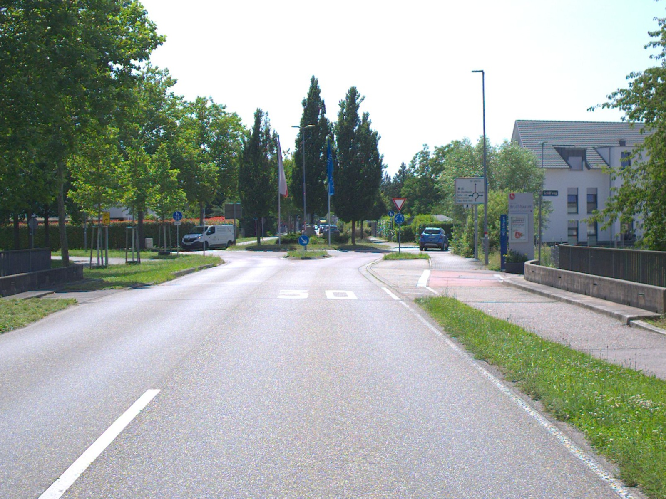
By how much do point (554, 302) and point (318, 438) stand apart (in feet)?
60.8

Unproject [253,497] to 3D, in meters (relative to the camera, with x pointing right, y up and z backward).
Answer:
(-0.44, -1.36, -7.84)

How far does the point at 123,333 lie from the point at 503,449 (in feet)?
35.1

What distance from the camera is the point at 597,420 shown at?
1035cm

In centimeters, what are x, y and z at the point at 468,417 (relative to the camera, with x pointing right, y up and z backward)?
(105, -129, -1099)

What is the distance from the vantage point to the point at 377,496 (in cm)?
787

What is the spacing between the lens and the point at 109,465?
28.7ft

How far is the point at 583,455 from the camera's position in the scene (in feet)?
30.4

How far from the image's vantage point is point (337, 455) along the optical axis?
9.26 metres

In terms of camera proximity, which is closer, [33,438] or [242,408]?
[33,438]

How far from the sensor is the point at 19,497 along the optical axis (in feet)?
25.3

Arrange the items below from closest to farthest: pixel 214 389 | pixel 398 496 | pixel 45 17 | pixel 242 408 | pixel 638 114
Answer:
pixel 398 496 < pixel 242 408 < pixel 214 389 < pixel 638 114 < pixel 45 17

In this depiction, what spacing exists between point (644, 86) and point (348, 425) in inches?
1071

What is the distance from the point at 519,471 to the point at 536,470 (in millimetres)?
166

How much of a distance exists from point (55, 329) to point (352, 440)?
464 inches

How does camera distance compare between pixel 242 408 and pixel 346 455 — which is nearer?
pixel 346 455

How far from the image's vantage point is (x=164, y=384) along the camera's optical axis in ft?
42.7

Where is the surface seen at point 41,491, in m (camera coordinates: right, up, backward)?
(-1.61, -1.33, -7.86)

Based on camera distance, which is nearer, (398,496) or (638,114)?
(398,496)

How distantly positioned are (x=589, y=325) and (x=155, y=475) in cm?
1469

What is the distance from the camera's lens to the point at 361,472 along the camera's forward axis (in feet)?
28.2

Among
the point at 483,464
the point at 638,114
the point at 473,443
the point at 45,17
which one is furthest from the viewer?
the point at 45,17

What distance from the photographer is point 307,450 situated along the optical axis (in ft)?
30.8
